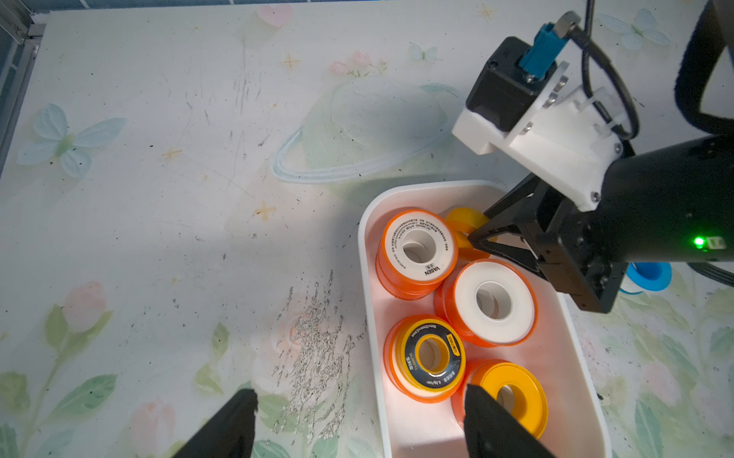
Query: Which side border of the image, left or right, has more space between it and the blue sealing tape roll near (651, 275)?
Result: Left
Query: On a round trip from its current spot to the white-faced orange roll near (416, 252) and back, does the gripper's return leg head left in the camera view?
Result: Yes
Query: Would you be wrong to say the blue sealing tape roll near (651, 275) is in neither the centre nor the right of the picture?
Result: Yes
